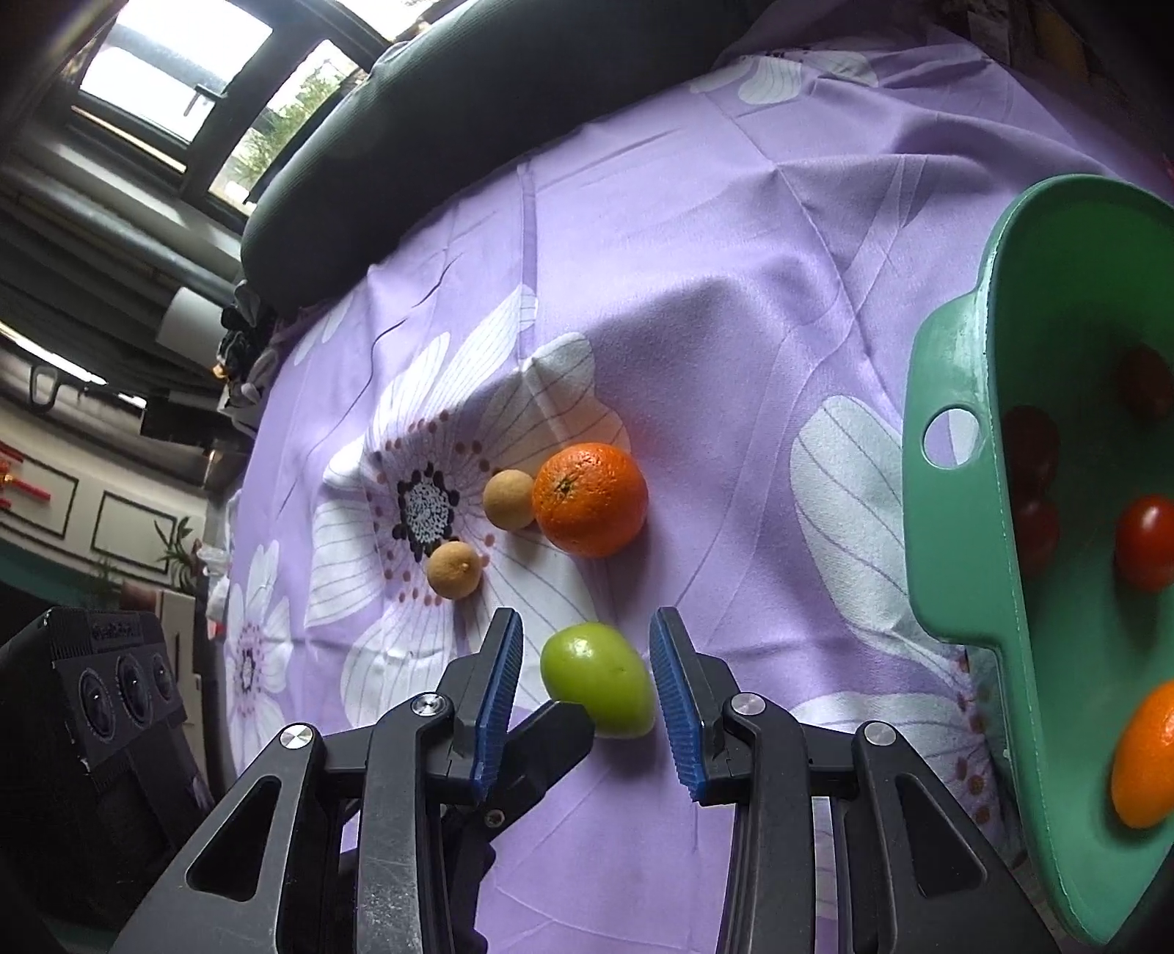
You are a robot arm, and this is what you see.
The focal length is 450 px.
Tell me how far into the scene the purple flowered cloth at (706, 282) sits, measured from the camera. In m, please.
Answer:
I'd say 0.157 m.
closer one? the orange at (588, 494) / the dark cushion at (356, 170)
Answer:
Looks like the orange.
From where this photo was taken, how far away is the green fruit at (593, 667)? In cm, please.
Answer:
Approximately 13.5 cm.
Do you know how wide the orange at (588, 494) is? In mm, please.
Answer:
That'd be about 42 mm.
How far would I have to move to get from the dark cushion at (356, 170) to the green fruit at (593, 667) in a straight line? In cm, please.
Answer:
Roughly 58.3 cm.
